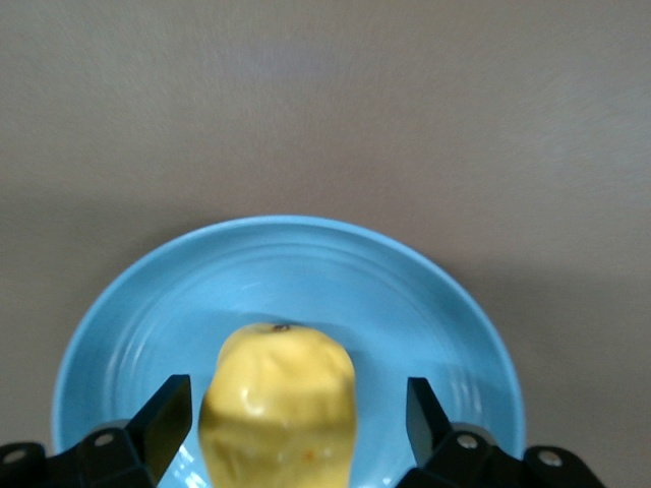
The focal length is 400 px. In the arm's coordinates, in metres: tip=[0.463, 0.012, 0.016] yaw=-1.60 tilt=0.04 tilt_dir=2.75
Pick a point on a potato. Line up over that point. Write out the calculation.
Potato: pixel (280, 408)
Going straight down, the gripper lands at: (302, 388)
Offset right in the image ≈ -0.005 m
Offset up in the image ≈ 0.007 m (measured in the arm's xy plane; from this camera angle, the point appears below the landing spot)
Image right, in the arm's axes = (cos(yaw), sin(yaw)) = (cos(-1.60), sin(-1.60)) = (-0.029, -1.000)
Image up, in the arm's axes = (-sin(yaw), cos(yaw)) = (1.000, -0.029)
Move = offset right × image right + offset up × image up = -0.005 × (-0.029, -1.000) + 0.007 × (1.000, -0.029) = (0.007, 0.005) m
Goal = tip + move = (0.463, 0.012) + (0.007, 0.005) = (0.470, 0.017) m
Length of the move = √(0.007² + 0.005²) = 0.009 m
Lined up already (within 0.02 m)? 0.009 < 0.02, so yes
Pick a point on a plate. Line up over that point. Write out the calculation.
Plate: pixel (305, 270)
Going straight down, the gripper lands at: (302, 388)
Offset right in the image ≈ 0.002 m
Offset up in the image ≈ 0.047 m
Image right, in the arm's axes = (cos(yaw), sin(yaw)) = (cos(-1.60), sin(-1.60)) = (-0.029, -1.000)
Image up, in the arm's axes = (-sin(yaw), cos(yaw)) = (1.000, -0.029)
Move = offset right × image right + offset up × image up = 0.002 × (-0.029, -1.000) + 0.047 × (1.000, -0.029) = (0.047, -0.003) m
Goal = tip + move = (0.463, 0.012) + (0.047, -0.003) = (0.510, 0.009) m
Length of the move = √(0.047² + (-0.003)²) = 0.047 m
Lined up already (within 0.02 m)? 0.047 ≥ 0.02, so no
